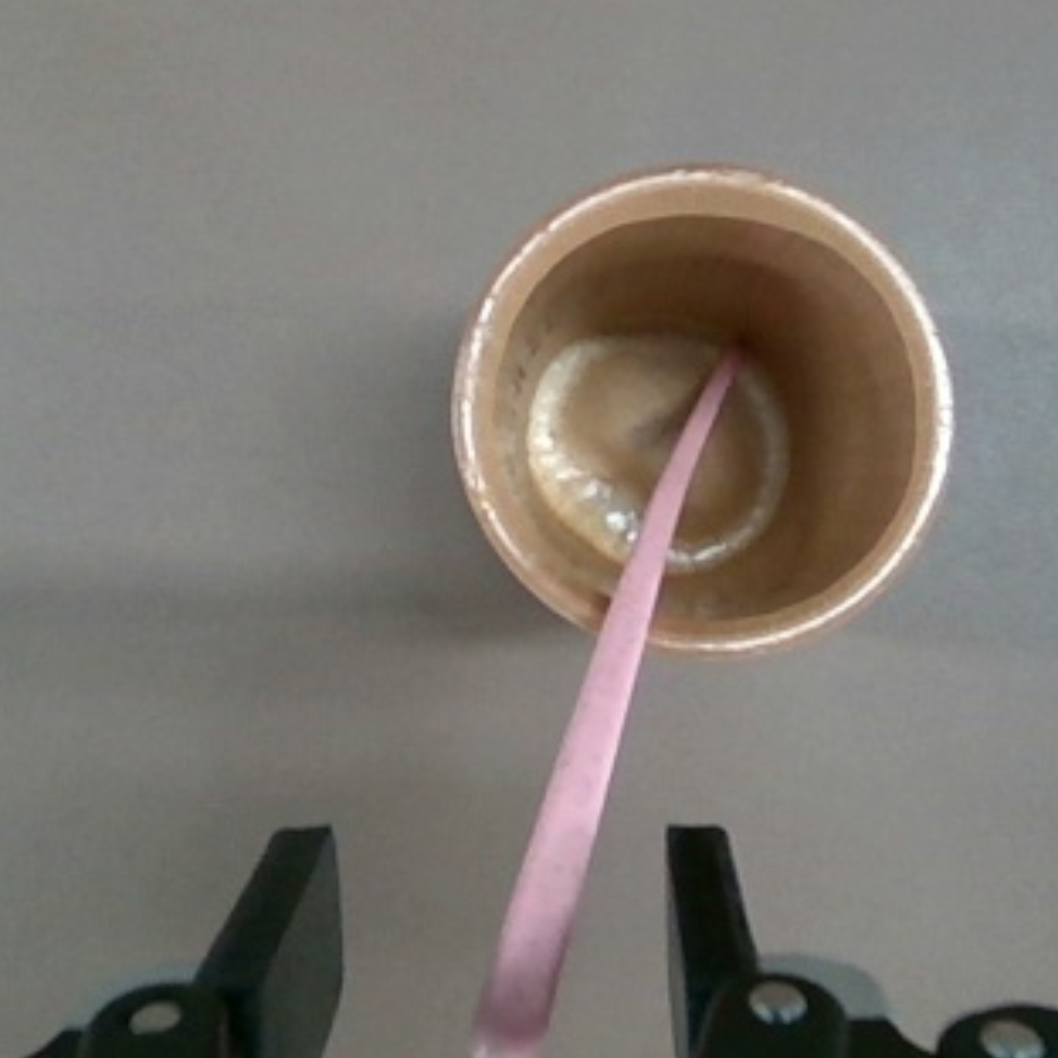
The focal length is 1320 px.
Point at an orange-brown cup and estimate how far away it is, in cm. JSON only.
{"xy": [774, 490], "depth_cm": 29.5}
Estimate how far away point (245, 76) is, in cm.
33.9
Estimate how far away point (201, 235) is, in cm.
33.7
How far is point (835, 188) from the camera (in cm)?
33.2
